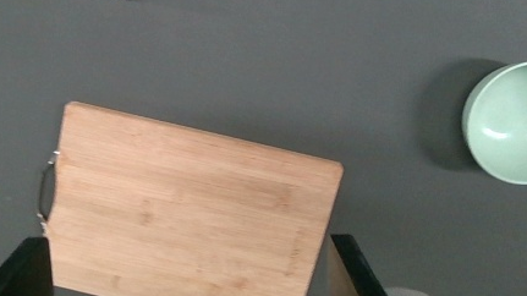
Along the gripper's pointing direction, the cutting board at pixel 193,217 lies ahead of the fingertips by 39 cm.
